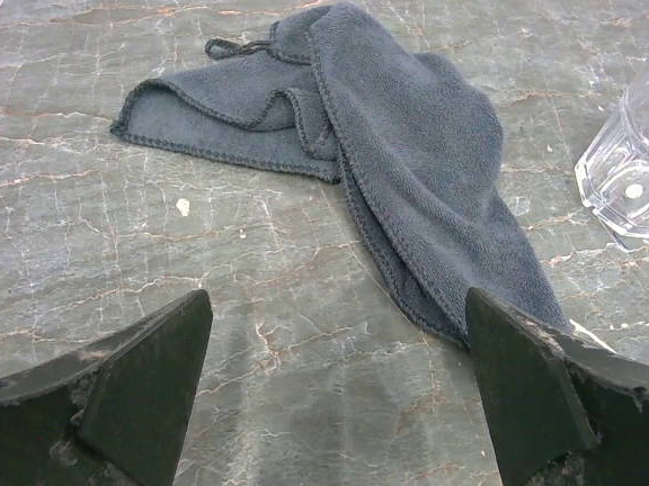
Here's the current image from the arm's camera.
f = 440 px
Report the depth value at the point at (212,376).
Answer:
Close to 0.188 m.
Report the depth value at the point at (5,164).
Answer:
Close to 0.233 m.
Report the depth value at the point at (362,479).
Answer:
Close to 0.172 m.
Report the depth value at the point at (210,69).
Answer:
Close to 0.262 m.
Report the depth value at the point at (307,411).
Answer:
Close to 0.183 m.
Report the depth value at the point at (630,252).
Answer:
Close to 0.227 m.
